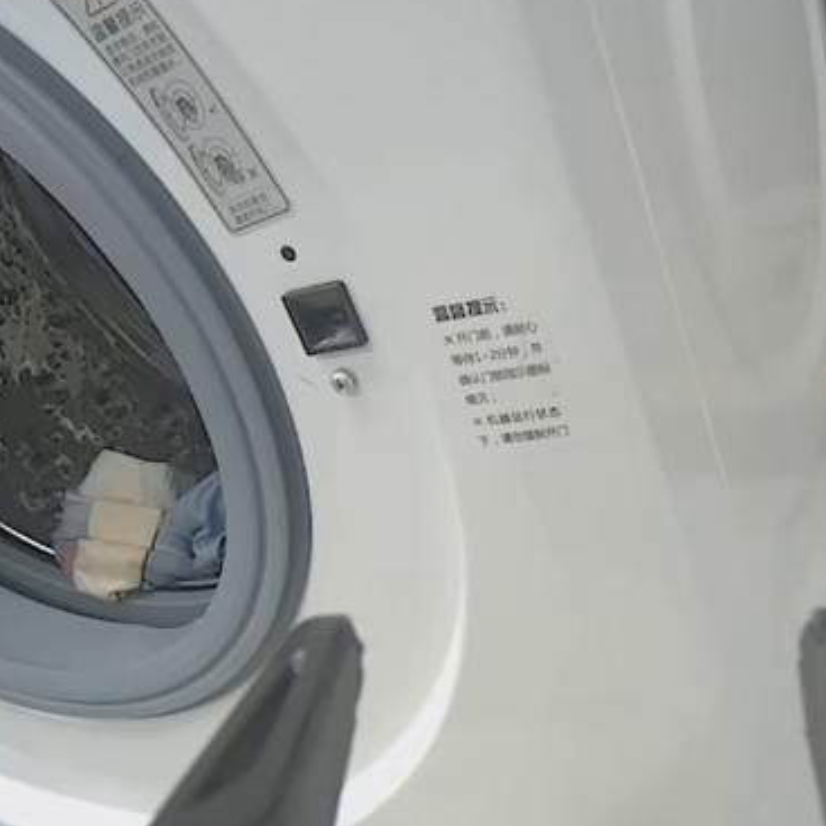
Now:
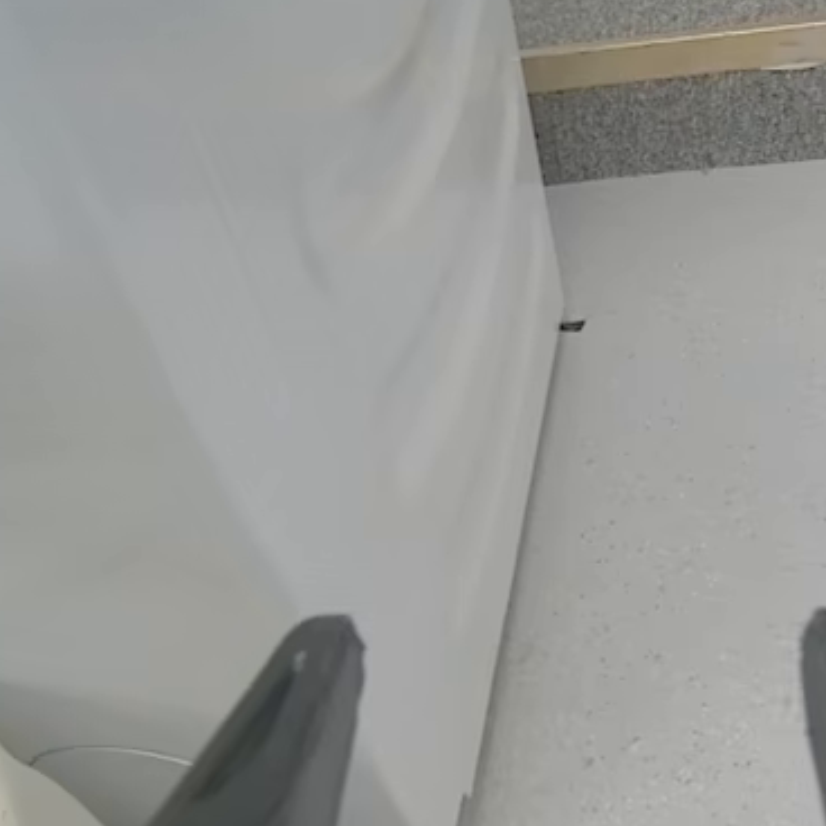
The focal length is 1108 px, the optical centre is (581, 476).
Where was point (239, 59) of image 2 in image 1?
[754, 470]
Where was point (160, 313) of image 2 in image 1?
[724, 671]
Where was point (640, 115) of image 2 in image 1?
out of view
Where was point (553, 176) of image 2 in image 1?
out of view
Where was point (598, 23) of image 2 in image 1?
out of view
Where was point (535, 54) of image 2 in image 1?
out of view
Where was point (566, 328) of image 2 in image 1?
out of view
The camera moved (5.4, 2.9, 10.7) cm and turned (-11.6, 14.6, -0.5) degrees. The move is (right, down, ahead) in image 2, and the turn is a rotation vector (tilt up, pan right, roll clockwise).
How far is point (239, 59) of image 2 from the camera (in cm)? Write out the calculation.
Same point in image 1: (754, 470)
Lens distortion: small
Without the rotation = (754, 470) rotated by (11.6, -14.6, 0.5) degrees = (471, 242)
Disparity in x = 471 - 239 = 232 px
Pixels from centre = 471 - 581 = -110 px
Depth = (focal length * move right - pixels from centre * move ahead) / disparity = (1108 * 5.4 - (-110) * 10.7) / 232 = (5983.2 - (-1177)) / 232 = 7160.2 / 232 = 30.9 cm
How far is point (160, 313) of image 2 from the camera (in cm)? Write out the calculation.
Same point in image 1: (724, 671)
Lens distortion: small
Without the rotation = (724, 671) rotated by (11.6, -14.6, 0.5) degrees = (438, 443)
Disparity in x = 438 - 160 = 278 px
Pixels from centre = 438 - 581 = -143 px
Depth = (focal length * move right - pixels from centre * move ahead) / disparity = (1108 * 5.4 - (-143) * 10.7) / 278 = (5983.2 - (-1530.1)) / 278 = 7513.3 / 278 = 27.0 cm
